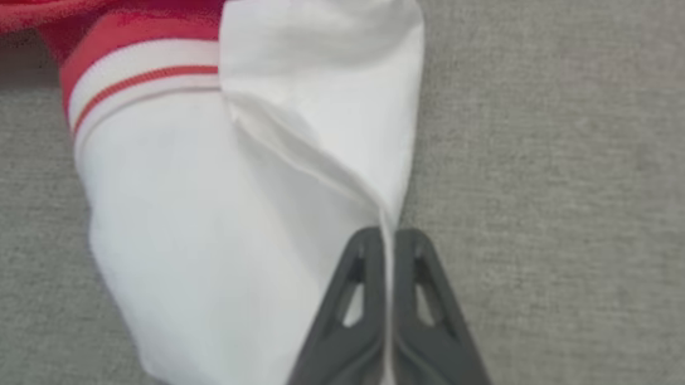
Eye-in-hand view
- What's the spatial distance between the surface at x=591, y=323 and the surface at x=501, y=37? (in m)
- 0.088 meters.
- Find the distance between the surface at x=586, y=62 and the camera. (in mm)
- 163 millimeters.
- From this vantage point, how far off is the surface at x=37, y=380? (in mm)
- 133 millimeters.
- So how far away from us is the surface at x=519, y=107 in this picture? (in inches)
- 6.2 inches.
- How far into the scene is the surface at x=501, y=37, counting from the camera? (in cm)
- 17.4 centimeters.
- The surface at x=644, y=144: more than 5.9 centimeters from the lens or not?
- Yep.
